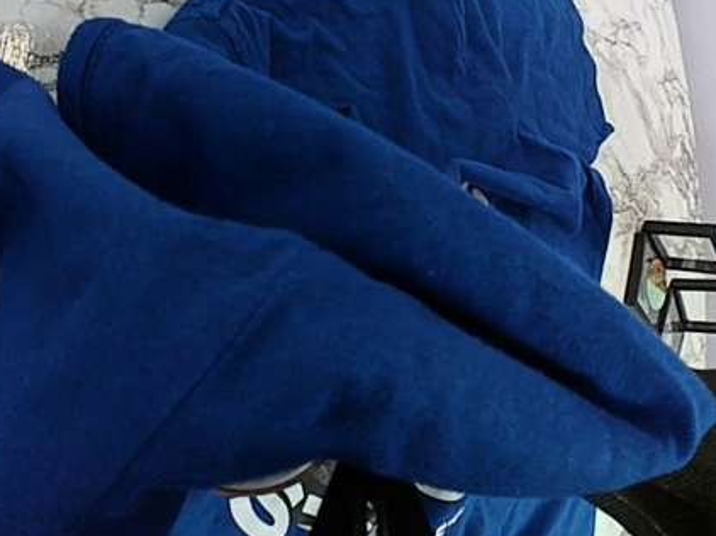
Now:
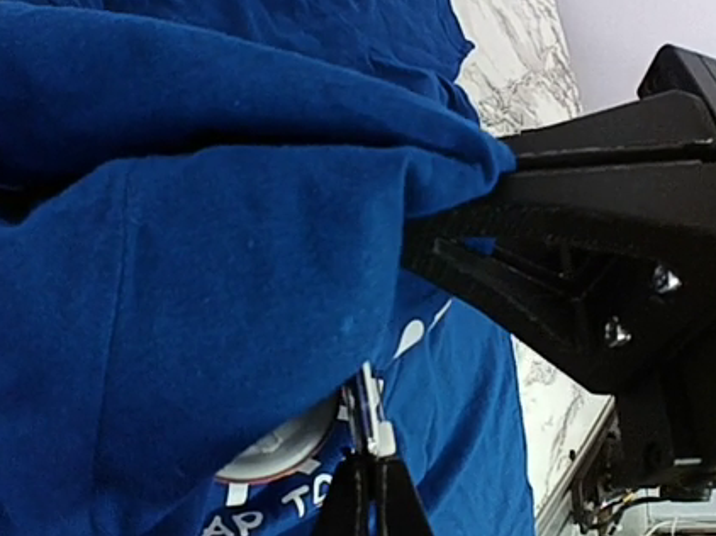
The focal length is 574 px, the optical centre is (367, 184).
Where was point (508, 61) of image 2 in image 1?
[640, 147]
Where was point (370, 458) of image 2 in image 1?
on the gripper
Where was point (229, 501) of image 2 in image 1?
out of view
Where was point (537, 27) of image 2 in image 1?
[669, 114]
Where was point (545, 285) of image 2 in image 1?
moved
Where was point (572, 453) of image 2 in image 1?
out of view
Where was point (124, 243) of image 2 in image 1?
moved
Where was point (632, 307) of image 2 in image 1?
moved
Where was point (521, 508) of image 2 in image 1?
out of view
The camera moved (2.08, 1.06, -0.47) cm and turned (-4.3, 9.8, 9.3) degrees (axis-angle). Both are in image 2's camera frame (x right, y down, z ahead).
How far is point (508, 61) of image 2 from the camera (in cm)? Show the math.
Same point in image 1: (640, 147)
Lens distortion: too large to triangulate
Depth by eye ≈ 51.7 cm
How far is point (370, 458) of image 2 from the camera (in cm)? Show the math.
Same point in image 1: it moves with the camera, so can't triangulate
Depth by eye ≈ 9.0 cm
